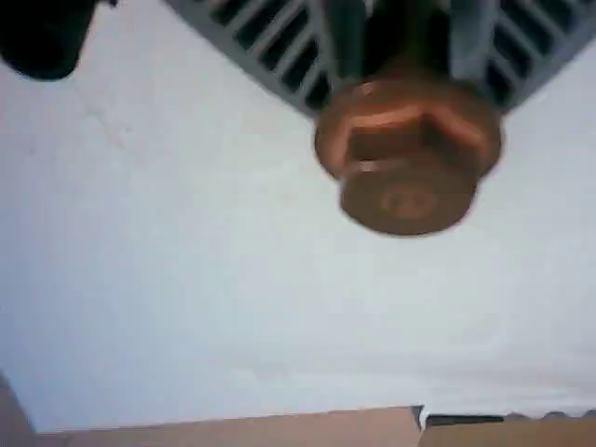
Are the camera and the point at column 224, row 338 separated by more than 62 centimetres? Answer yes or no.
No.
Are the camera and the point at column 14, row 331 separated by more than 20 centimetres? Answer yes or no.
Yes.
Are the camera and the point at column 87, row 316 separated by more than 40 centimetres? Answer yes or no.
No.
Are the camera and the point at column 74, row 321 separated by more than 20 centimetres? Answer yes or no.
Yes.
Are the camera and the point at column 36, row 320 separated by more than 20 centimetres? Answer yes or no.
Yes.
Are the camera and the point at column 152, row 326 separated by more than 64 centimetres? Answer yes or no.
No.
